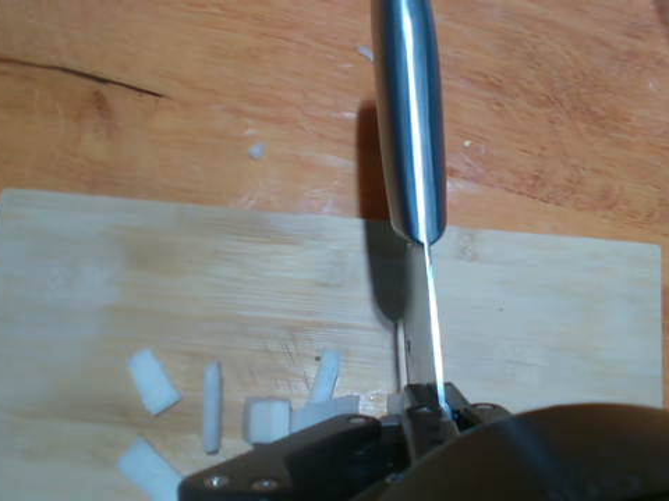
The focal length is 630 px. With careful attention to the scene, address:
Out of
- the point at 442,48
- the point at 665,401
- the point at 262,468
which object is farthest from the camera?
the point at 442,48

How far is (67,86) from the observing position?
0.35 m

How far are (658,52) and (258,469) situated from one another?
34.2 centimetres

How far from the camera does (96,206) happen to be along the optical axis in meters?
0.32

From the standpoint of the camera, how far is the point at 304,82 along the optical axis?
1.153 ft

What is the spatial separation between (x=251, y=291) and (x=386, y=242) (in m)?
0.07

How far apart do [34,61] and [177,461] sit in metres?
0.24

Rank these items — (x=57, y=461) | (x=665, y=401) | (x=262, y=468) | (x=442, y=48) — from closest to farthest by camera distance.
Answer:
(x=262, y=468) → (x=57, y=461) → (x=665, y=401) → (x=442, y=48)

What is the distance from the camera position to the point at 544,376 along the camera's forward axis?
29.8 centimetres

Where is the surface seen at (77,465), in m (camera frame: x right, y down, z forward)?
(-0.119, 0.100, 0.292)

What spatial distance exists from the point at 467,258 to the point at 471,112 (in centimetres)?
8.8

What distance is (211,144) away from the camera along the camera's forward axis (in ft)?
1.13

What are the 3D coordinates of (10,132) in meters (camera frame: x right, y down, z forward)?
(-0.179, -0.065, 0.347)

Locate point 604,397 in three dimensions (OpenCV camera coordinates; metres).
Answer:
(0.126, 0.069, 0.297)

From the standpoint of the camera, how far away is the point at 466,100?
348mm

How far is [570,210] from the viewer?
334 mm

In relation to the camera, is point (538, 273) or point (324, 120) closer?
point (538, 273)

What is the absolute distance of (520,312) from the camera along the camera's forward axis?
12.00 inches

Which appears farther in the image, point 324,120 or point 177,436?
point 324,120

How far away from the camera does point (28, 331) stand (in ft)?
1.00

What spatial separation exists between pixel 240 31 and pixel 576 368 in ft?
0.83

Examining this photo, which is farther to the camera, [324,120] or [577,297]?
[324,120]

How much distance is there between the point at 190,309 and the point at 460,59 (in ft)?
0.66
